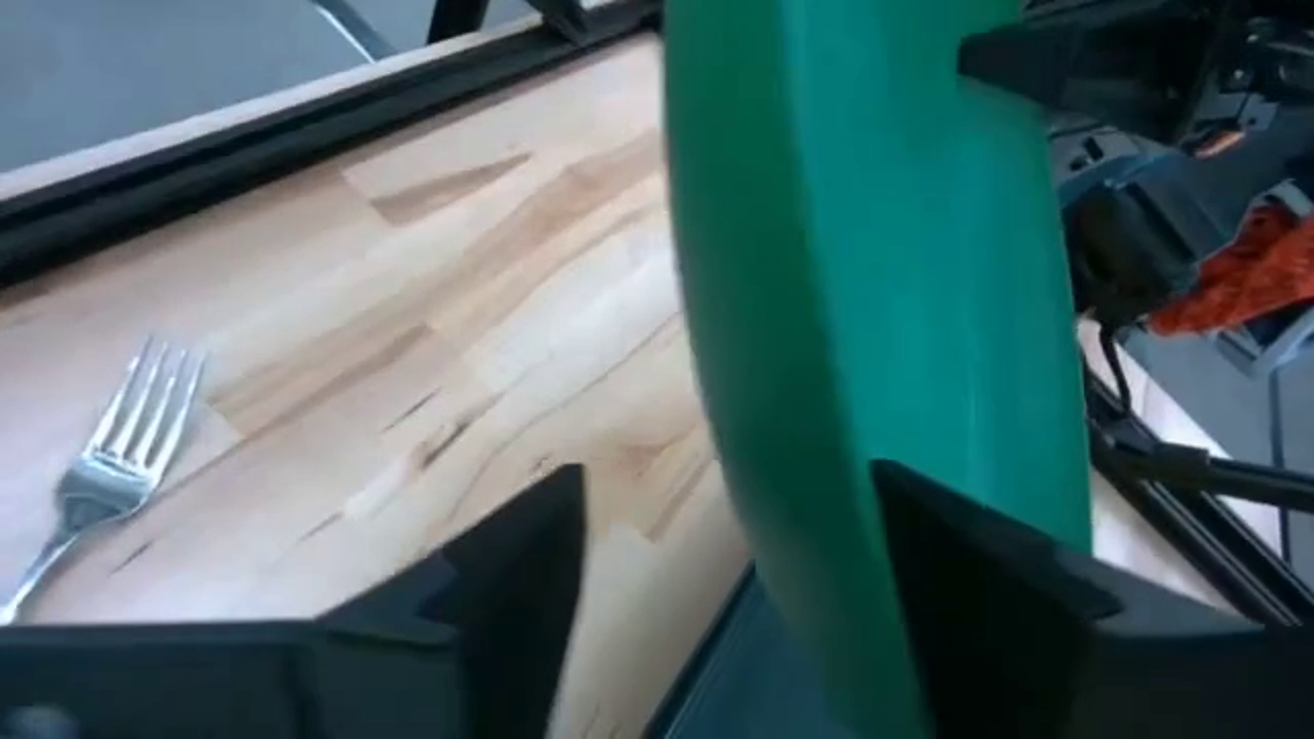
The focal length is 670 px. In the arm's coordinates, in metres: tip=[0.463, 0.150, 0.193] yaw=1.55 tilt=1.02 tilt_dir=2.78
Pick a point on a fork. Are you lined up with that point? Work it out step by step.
Fork: at (124, 462)
Where the gripper would land if lowered straight down: (724, 492)
Error right in the picture ~ -0.125 m
Error up in the picture ~ 0.058 m
Picture right, in the arm's axes = (cos(yaw), sin(yaw)) = (cos(1.55), sin(1.55)) = (0.021, 1.000)
Picture up, in the arm's axes = (-sin(yaw), cos(yaw)) = (-1.000, 0.021)
Move = error right * picture right + error up * picture up = -0.125 * (0.021, 1.000) + 0.058 * (-1.000, 0.021) = (-0.061, -0.124) m
Target = tip + move = (0.463, 0.150) + (-0.061, -0.124) = (0.402, 0.026) m
Distance to move = sqrt((-0.061)**2 + (-0.124)**2) = 0.138 m
Lined up (within 0.02 m)? 0.138 >= 0.02, so no
